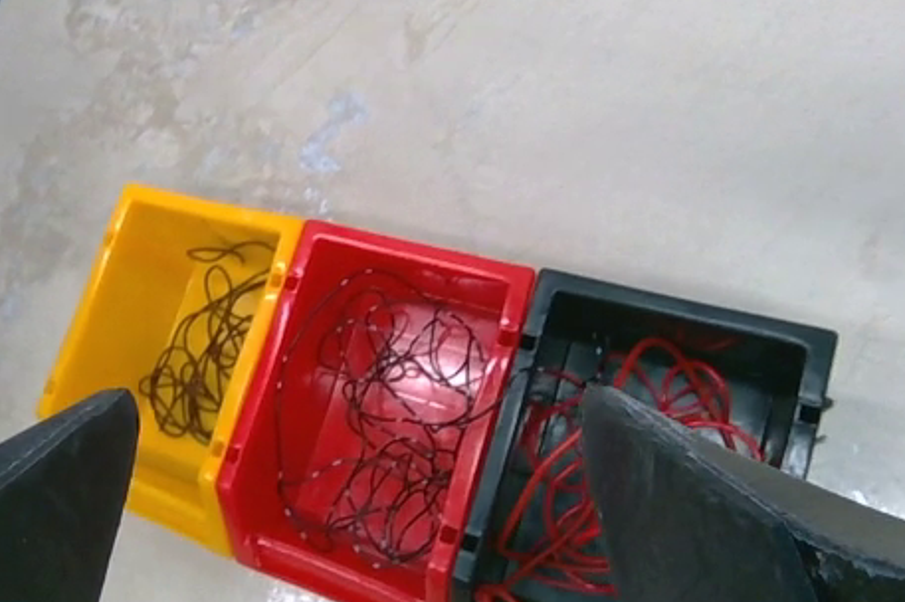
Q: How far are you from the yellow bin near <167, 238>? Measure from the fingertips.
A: About 33.3 centimeters from the yellow bin near <167, 238>.
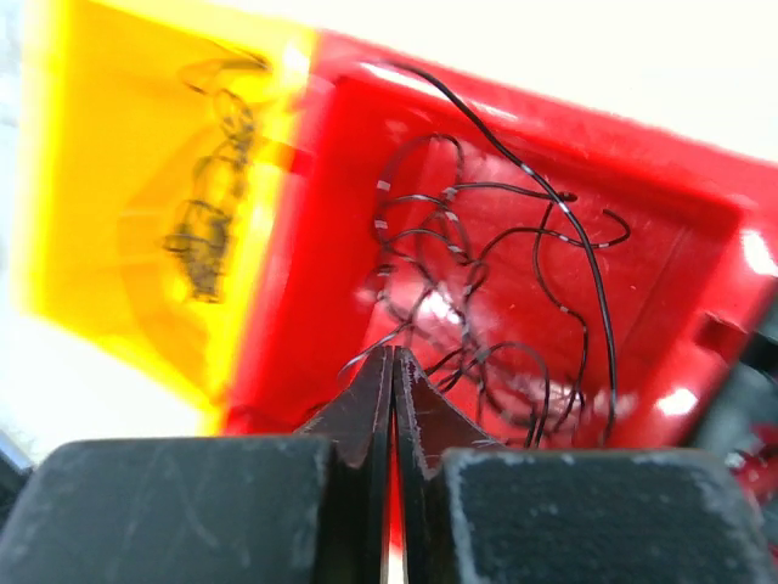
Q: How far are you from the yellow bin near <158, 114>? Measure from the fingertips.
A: About 16.0 centimeters from the yellow bin near <158, 114>.
